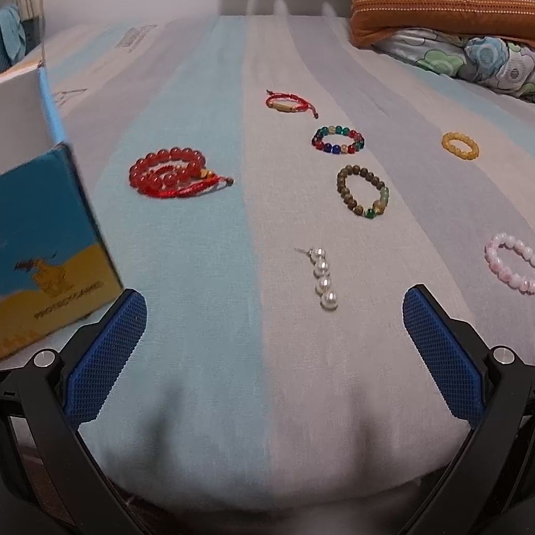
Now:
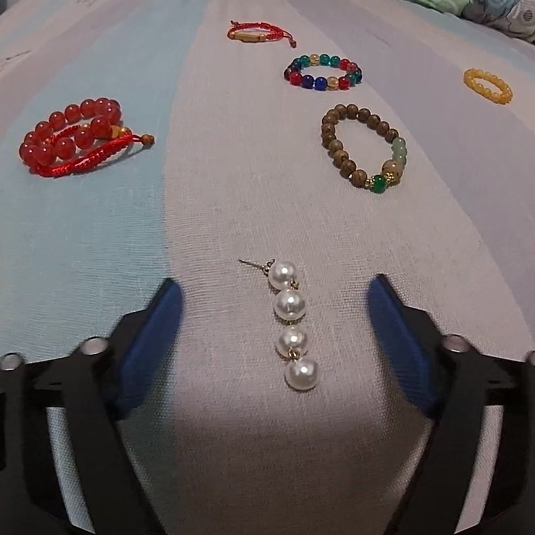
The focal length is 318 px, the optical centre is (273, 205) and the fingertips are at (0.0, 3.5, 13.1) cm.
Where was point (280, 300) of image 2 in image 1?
[318, 266]
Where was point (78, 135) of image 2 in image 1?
[179, 172]
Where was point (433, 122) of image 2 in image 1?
[410, 175]
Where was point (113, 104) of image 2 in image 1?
[199, 154]
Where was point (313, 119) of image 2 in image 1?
[331, 173]
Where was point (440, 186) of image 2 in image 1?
[409, 216]
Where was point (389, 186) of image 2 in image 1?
[376, 215]
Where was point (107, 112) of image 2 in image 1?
[196, 159]
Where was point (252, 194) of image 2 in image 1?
[298, 215]
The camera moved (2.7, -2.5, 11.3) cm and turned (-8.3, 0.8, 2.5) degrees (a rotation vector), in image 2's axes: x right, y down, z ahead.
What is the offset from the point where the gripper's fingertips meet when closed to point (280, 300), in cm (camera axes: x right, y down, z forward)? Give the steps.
In image 1: (318, 266)
Lens distortion: small
Without the rotation = (318, 266) rotated by (8.3, -0.8, -2.5) degrees = (314, 217)
Parallax in y = 217 - 300 = -83 px
Pixels from centre = 217 - 205 = 12 px
Depth = (focal length * move down - pixels from centre * move ahead) / parallax = (318 * (-2.5) - 12 * 11.3) / (-83) = (-795 - 135.6) / (-83) = -930.6 / (-83) = 11.2 cm
Right of the camera ≈ 0.2 cm
Down from the camera ≈ 3.5 cm
Offset = (right, down, depth) - fingertips = (0.2, 3.5, 11.2) - (0.0, 3.5, 13.1) = (0.2, 0.0, -1.9) cm
Between the fingers? yes
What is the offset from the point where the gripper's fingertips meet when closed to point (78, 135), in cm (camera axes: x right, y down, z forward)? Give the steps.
In image 1: (179, 172)
Lens distortion: too large to triangulate
Depth by eye ≈ 16.6 cm
Right of the camera ≈ -12.0 cm
Down from the camera ≈ -4.3 cm
Offset = (right, down, depth) - fingertips = (-12.0, -4.3, 16.6) - (0.0, 3.5, 13.1) = (-12.0, -7.8, 3.5) cm
Between the fingers? no
